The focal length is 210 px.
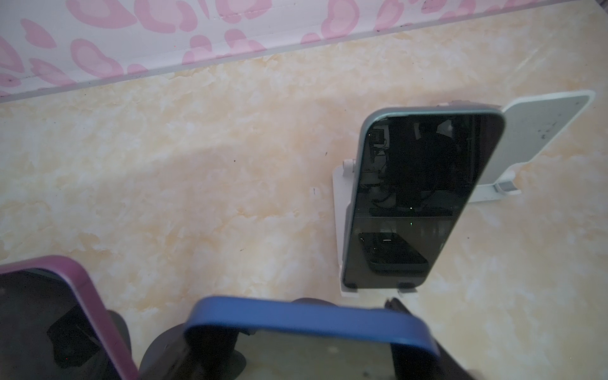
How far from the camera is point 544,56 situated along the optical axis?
0.289m

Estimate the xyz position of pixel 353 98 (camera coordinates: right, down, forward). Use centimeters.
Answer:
(6.9, -11.5, 28.5)

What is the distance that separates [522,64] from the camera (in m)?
0.287

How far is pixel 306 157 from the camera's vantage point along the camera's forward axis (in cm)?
26.1

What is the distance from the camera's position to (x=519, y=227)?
220mm

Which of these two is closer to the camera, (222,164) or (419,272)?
(419,272)

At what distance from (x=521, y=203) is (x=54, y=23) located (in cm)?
60.1

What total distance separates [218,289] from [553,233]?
1.128 feet

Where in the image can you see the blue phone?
(306,315)

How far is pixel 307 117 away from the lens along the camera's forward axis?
0.280 m

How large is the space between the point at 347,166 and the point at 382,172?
0.109 meters

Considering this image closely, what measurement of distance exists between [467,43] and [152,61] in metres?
0.476

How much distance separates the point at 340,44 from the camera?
1.046ft

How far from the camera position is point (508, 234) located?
21.8 centimetres

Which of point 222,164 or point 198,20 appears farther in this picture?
point 198,20

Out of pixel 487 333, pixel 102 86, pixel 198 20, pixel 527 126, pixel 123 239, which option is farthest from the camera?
pixel 102 86

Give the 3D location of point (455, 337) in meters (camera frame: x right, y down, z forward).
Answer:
(0.138, 0.123, 0.192)

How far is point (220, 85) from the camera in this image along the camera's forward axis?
307 mm
